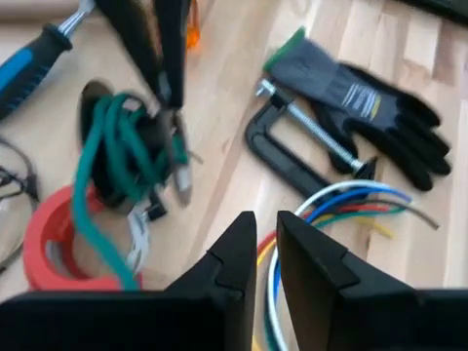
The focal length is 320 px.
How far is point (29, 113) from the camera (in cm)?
33.4
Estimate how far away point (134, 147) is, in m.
0.142
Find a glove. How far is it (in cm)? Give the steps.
Location: (361, 106)
Edges: (271, 57), (450, 165)
Size in pixels = sqrt((450 - 271)^2 + (165 - 57)^2) = 209 px
Physical size ≈ 24.4 cm
Distance from the camera = focal length * physical size / size in pixels = 320 * 24.4 / 209 = 37.4 cm
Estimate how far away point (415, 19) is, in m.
0.457
